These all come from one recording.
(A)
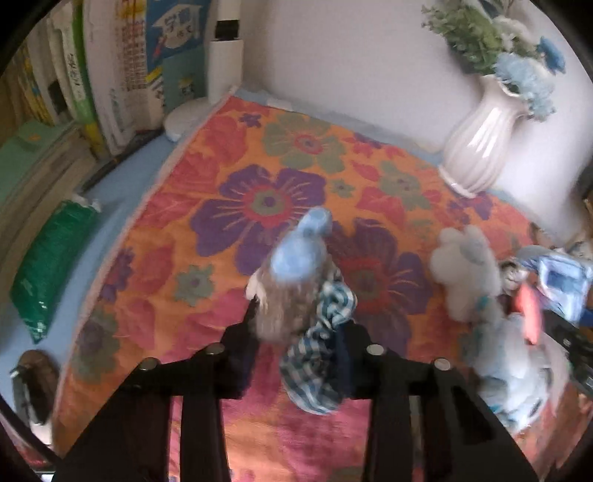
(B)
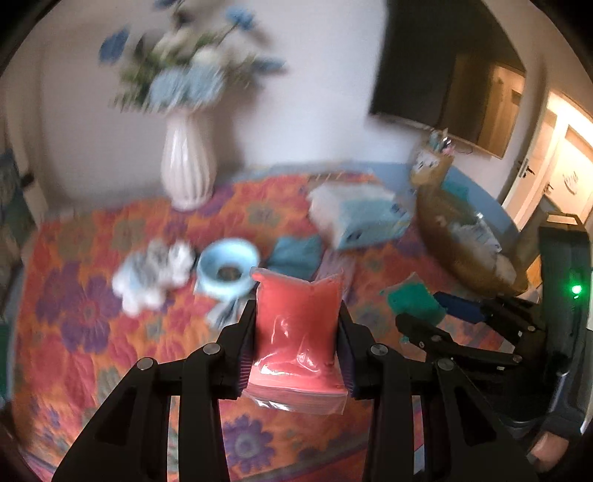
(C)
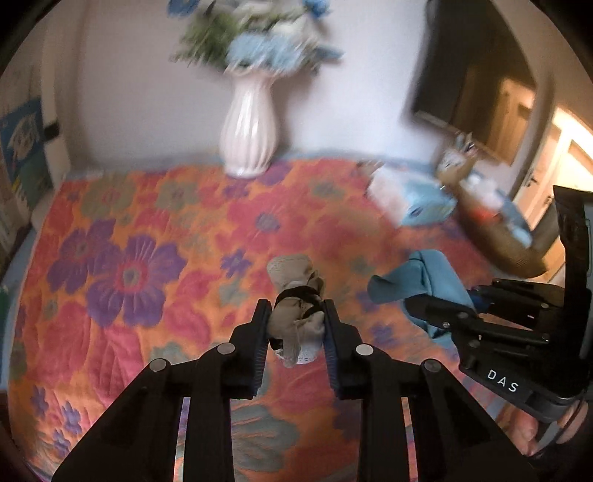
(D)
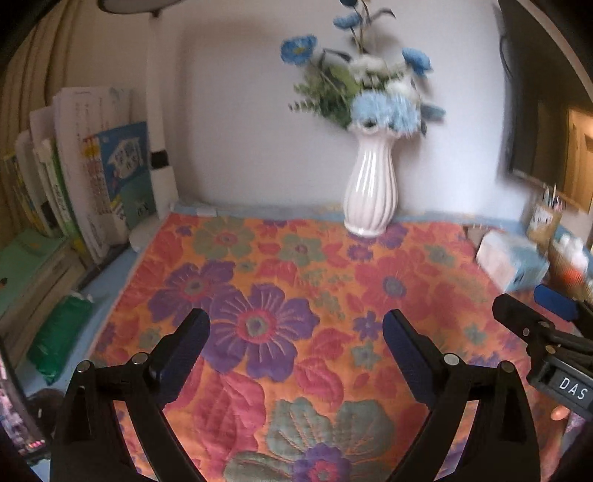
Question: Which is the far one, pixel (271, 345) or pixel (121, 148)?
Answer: That would be pixel (121, 148).

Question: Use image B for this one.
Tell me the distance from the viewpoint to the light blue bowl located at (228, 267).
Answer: 25.0cm or so.

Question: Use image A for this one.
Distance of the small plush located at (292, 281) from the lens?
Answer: I'd estimate 9.7cm.

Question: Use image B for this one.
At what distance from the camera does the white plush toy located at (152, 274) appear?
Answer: Around 20.7cm.

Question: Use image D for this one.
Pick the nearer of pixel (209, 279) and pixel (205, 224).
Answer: Pixel (209, 279).

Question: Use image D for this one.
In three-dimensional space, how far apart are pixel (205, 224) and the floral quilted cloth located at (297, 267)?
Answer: About 16.9cm.

